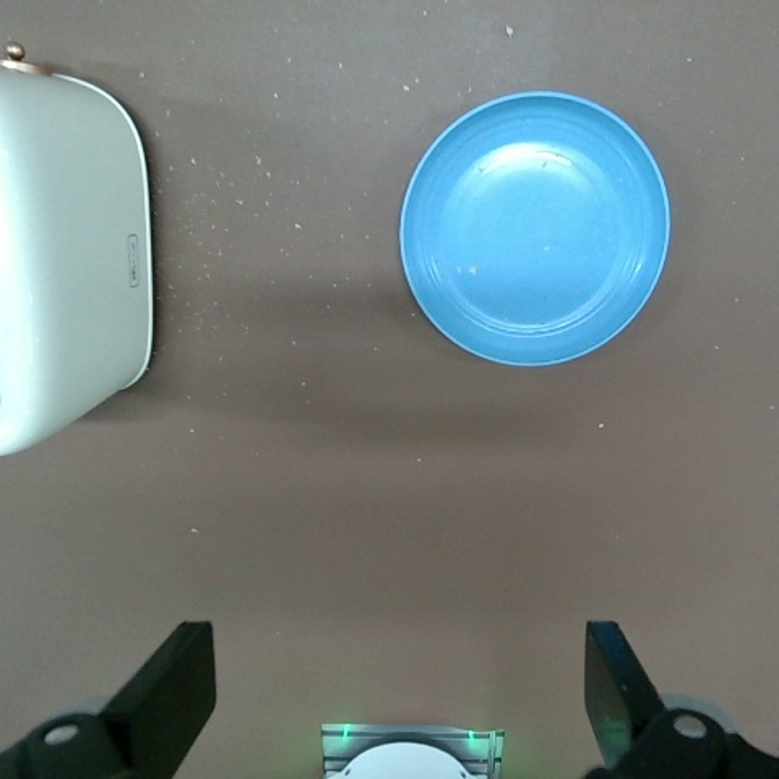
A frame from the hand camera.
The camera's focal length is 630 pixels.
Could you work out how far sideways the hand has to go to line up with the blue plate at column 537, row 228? The left/right gap between the gripper fingers and the blue plate at column 537, row 228 measures 0.083 metres to the right.
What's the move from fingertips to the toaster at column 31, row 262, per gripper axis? The gripper-frame move from the fingertips to the toaster at column 31, row 262 is 0.215 metres to the left, 0.120 metres up and 0.187 metres forward.
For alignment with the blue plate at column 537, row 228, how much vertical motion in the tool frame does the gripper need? To line the gripper up with the blue plate at column 537, row 228 in its own frame, it must move 0.162 metres up.
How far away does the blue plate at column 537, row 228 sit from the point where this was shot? The depth of the blue plate at column 537, row 228 is 0.479 metres.
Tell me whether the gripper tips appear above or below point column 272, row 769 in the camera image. In the camera image, the gripper tips are above point column 272, row 769.
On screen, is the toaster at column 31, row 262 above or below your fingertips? In the photo, the toaster at column 31, row 262 is above the fingertips.
